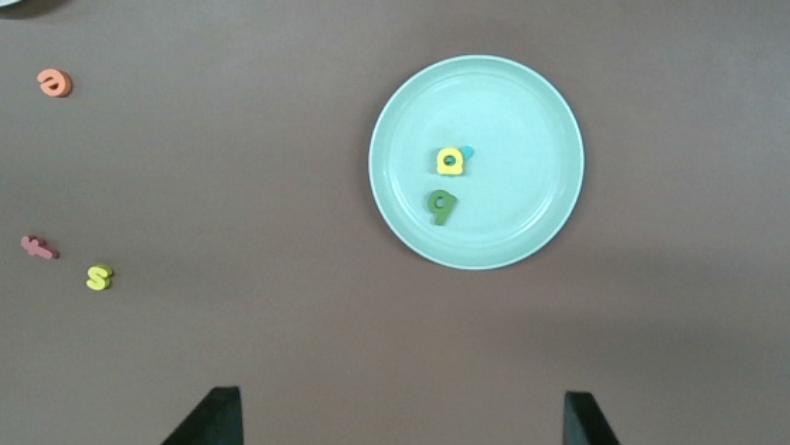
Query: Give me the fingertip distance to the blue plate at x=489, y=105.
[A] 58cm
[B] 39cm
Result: B
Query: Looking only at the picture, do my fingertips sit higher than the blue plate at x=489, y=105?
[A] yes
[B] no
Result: B
